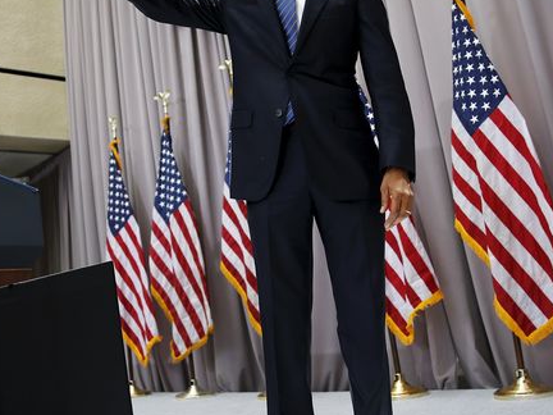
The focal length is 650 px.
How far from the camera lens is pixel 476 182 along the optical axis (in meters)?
2.78

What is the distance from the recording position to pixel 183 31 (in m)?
4.27

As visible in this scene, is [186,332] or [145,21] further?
[145,21]

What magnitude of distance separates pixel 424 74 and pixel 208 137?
4.91 ft

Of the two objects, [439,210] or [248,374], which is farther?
[248,374]

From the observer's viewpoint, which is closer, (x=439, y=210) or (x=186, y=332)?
(x=439, y=210)

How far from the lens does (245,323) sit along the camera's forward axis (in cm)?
386

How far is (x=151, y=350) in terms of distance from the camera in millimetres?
4319

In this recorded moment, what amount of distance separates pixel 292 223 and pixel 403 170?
246 millimetres

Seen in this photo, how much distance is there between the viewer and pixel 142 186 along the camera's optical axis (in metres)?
4.49

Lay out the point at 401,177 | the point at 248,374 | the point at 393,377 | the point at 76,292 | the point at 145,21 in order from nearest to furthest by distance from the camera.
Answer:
1. the point at 76,292
2. the point at 401,177
3. the point at 393,377
4. the point at 248,374
5. the point at 145,21

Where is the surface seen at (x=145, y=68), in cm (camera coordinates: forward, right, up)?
(454, -93, 99)

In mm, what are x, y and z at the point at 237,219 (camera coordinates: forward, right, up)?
(3640, -222, -67)

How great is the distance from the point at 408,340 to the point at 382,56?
1839 mm

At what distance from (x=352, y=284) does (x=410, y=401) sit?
62.8 inches

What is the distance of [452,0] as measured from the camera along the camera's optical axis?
3.02 meters

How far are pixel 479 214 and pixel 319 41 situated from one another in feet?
5.34

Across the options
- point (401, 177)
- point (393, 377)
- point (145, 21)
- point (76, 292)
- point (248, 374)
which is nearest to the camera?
point (76, 292)

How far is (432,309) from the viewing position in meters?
3.10

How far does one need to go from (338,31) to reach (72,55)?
438 cm

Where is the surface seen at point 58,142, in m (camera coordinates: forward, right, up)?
(5.48, -1.89, 0.56)

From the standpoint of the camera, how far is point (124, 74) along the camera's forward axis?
187 inches

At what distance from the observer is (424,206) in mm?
3157
